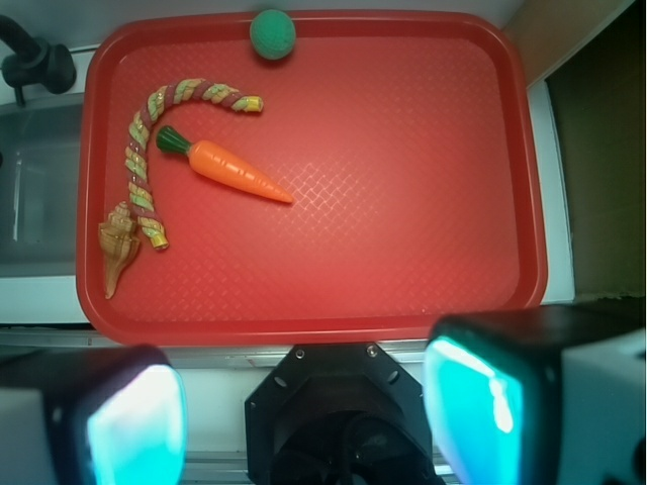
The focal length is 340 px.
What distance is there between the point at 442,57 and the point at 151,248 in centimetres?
32.9

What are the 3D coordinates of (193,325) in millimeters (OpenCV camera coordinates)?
(-97, 67, 283)

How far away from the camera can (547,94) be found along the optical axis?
12.66 inches

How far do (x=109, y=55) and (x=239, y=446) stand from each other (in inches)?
15.18

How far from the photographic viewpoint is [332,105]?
30.7 centimetres

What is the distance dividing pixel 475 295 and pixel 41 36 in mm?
500

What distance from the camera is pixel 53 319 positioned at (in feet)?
0.985

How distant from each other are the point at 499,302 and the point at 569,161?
0.520 ft

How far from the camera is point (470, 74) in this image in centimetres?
31.2

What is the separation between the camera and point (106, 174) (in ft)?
0.986

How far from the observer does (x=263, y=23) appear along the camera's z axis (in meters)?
0.287

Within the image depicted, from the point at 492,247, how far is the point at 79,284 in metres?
0.366

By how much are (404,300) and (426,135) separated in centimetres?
15.3

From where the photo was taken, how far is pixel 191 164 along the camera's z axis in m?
0.285

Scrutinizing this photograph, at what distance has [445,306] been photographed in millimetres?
292

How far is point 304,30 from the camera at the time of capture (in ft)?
1.012

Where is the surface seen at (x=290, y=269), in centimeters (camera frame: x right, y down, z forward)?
(-1.5, 1.9, 29.4)

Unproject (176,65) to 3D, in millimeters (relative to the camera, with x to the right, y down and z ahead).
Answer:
(-126, -175, 310)
